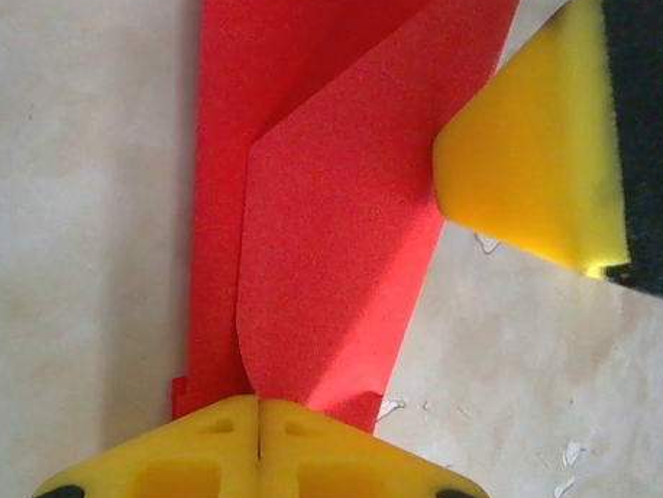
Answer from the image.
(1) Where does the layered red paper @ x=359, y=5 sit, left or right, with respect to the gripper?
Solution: Right.
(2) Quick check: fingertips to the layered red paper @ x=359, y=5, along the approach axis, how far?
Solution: 4.9 cm.
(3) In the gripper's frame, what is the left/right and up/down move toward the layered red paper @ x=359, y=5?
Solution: 1.9 cm to the right; 6.1 cm up.
